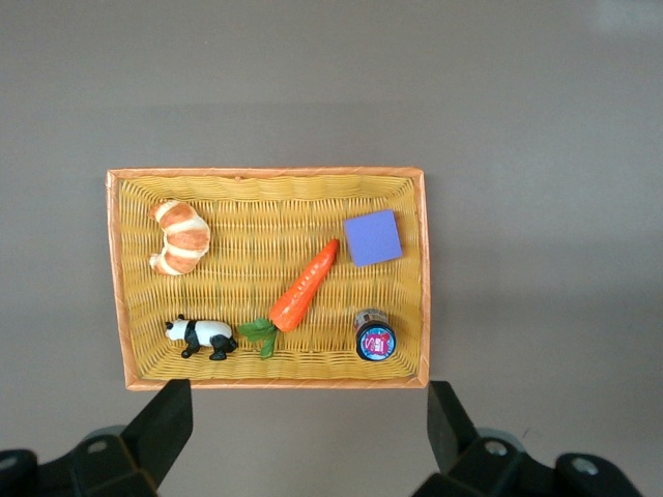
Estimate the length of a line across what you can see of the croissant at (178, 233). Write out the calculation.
True span ≈ 9.6 cm
Opposite edges: (178, 201), (180, 274)
Span in the image = √((180 - 178)² + (274 - 201)²) = 73 px
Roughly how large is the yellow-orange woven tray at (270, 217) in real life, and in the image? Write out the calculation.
True span ≈ 39.6 cm
Opposite edges: (114, 279), (428, 276)
Span in the image = √((428 - 114)² + (279 - 276)²) = 314 px
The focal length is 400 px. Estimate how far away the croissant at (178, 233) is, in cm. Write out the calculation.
Depth = focal length · true span / span in the image = 400 · 9.6 / 73 = 52.6 cm
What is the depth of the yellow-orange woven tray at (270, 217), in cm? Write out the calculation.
Depth = focal length · true span / span in the image = 400 · 39.6 / 314 = 50.4 cm
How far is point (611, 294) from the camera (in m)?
0.580
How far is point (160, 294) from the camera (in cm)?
55.9
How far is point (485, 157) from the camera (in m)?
0.559
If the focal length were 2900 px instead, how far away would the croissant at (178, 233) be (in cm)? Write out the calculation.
Depth = focal length · true span / span in the image = 2900 · 9.6 / 73 = 381.4 cm
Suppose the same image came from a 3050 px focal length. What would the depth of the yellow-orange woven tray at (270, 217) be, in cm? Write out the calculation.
Depth = focal length · true span / span in the image = 3050 · 39.6 / 314 = 384.6 cm
